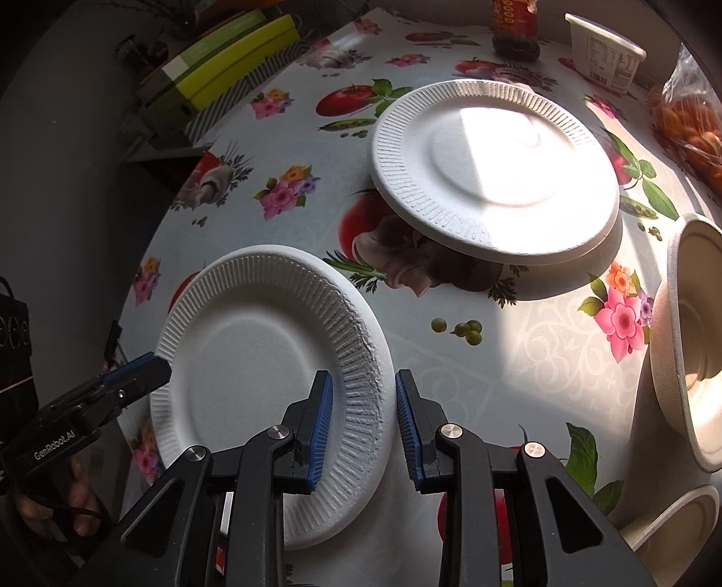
The spot at pixel (561, 408) has a depth from the camera of 0.101 m.
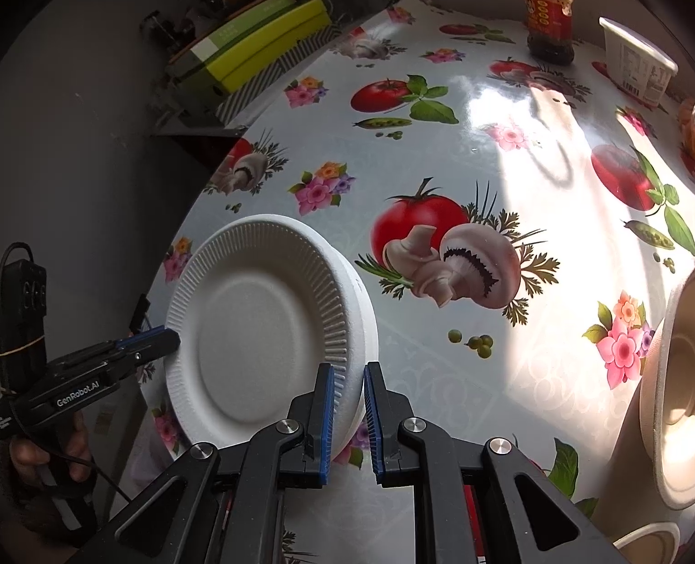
The spot at pixel (369, 228) has a depth from the camera of 0.189 m.
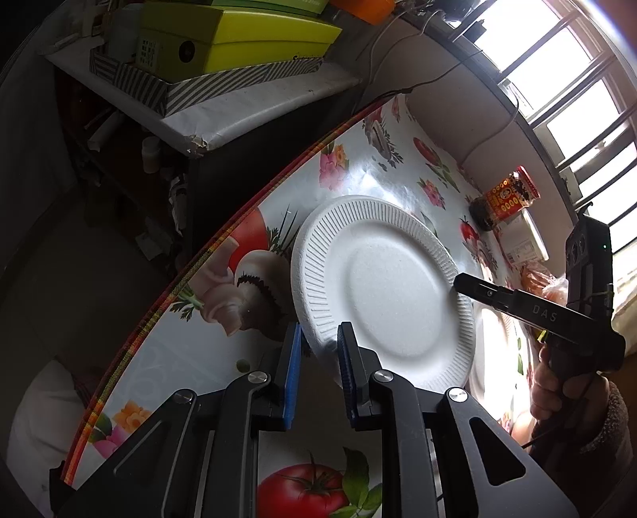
The spot at pixel (157, 185) has a depth from the camera of 0.410 m.
